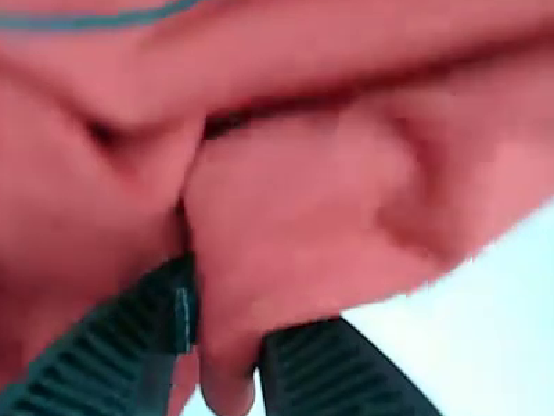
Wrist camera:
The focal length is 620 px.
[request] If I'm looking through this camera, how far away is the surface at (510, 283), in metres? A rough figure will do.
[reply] about 0.18 m
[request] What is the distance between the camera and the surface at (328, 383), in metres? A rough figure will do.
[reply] about 0.10 m
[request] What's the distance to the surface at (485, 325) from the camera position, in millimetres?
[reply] about 188 mm
